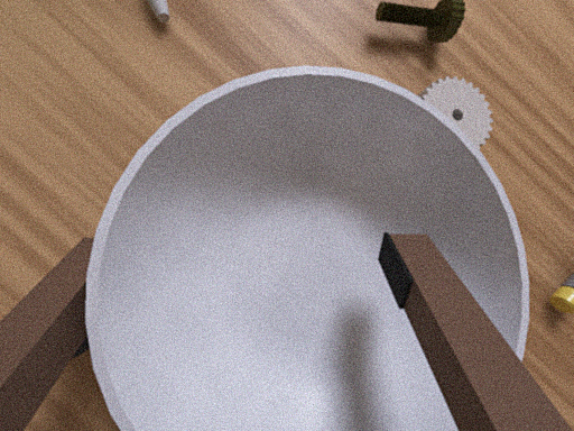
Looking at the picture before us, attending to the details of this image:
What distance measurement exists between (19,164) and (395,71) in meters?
0.18

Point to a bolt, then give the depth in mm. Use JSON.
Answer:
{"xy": [435, 19], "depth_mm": 137}

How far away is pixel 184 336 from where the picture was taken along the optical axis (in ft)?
0.33

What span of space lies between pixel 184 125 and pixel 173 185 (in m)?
0.02

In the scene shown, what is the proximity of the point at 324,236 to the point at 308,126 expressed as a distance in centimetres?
4.8

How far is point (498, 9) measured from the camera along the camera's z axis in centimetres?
16.1

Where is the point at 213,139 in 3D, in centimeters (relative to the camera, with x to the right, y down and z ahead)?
(-2.6, -2.7, 9.9)

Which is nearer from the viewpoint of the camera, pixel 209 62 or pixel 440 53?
pixel 209 62

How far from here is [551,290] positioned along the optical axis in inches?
5.73

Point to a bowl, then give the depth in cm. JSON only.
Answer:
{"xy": [287, 258], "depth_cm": 12.0}

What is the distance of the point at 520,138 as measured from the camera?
15.3cm

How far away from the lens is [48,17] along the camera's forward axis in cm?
11.9

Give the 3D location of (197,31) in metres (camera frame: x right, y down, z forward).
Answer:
(-0.042, -0.086, 0.129)

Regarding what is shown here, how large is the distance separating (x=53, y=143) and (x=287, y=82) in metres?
0.10

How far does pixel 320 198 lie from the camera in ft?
0.41

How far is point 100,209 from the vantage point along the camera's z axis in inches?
4.48

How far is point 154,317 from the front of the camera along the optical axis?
9.3cm
